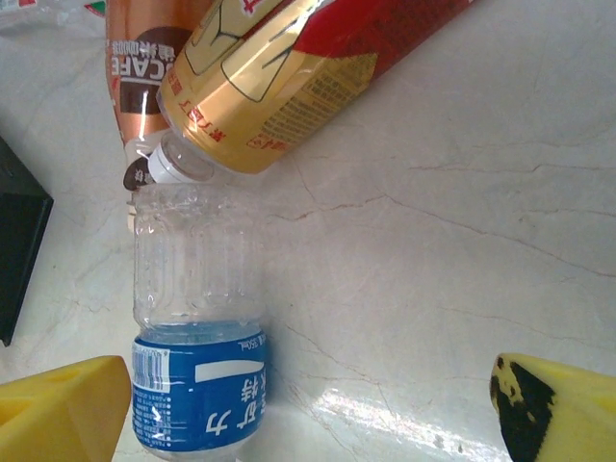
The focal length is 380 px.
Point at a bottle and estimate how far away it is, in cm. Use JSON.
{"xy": [199, 342], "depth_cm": 16.6}
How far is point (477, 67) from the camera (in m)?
0.154
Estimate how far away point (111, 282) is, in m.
0.299
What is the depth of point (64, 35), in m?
0.320
